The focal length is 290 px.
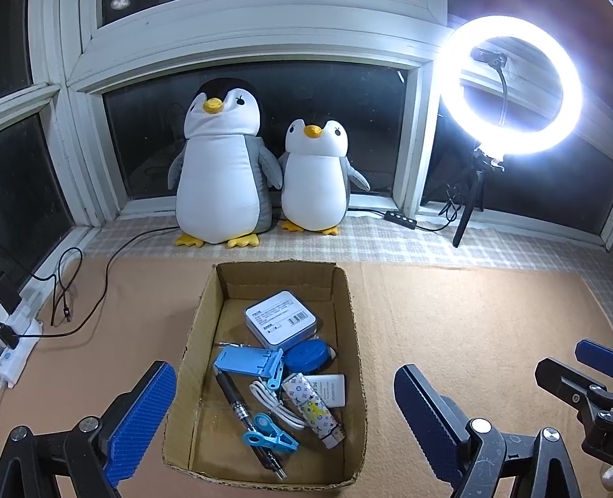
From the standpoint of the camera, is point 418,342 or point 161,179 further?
point 161,179

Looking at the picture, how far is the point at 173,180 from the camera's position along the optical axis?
1.559 feet

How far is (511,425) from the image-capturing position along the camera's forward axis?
23.2 cm

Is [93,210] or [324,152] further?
[93,210]

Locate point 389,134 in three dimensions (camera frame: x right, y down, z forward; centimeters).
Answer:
(17.1, -23.8, 53.5)

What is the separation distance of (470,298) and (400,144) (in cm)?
32.9

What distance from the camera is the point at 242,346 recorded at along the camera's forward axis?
12.50 inches

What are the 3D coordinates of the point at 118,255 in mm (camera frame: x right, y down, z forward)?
(-367, 2, 473)

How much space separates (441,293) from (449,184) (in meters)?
0.24

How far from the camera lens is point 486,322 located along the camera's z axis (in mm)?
365

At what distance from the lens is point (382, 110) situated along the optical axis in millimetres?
504

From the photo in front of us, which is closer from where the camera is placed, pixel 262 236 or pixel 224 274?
pixel 224 274

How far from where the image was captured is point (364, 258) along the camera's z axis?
47.8 cm

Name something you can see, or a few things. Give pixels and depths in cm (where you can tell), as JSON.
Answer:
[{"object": "open brown cardboard box", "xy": [344, 319], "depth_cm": 31.9}, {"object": "lit ring light", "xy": [467, 219]}, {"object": "pale checked cloth", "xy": [400, 240], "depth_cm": 52.6}, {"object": "peach-coloured fleece mat", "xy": [446, 337], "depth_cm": 34.5}, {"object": "white power strip", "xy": [21, 349]}]

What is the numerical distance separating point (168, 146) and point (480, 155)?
0.64 meters

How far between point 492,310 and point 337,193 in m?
0.33

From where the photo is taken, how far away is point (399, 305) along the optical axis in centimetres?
39.2

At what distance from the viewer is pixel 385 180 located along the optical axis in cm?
60.1
